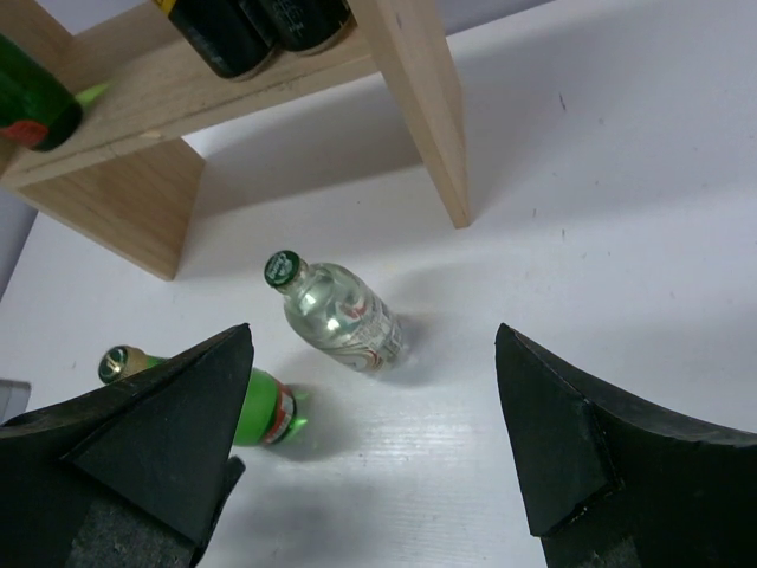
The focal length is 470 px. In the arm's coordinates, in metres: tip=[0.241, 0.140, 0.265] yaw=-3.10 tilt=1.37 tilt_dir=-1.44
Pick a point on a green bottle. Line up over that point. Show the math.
Green bottle: at (40, 113)
Spot straight below the gripper: (514, 446)
Error right in the picture ≈ -0.310 m
Error up in the picture ≈ 0.240 m
Picture right, in the arm's axes = (cos(yaw), sin(yaw)) = (cos(-3.10), sin(-3.10)) = (-0.999, -0.042)
Picture up, in the arm's axes = (-sin(yaw), cos(yaw)) = (0.042, -0.999)
Move = error right * picture right + error up * picture up = -0.310 * (-0.999, -0.042) + 0.240 * (0.042, -0.999) = (0.320, -0.227) m
Target = tip + move = (0.241, 0.140) + (0.320, -0.227) = (0.561, -0.087) m
Distance to move = sqrt(0.320^2 + (-0.227)^2) = 0.392 m
Already lined up (within 0.02 m)? 0.392 >= 0.02, so no
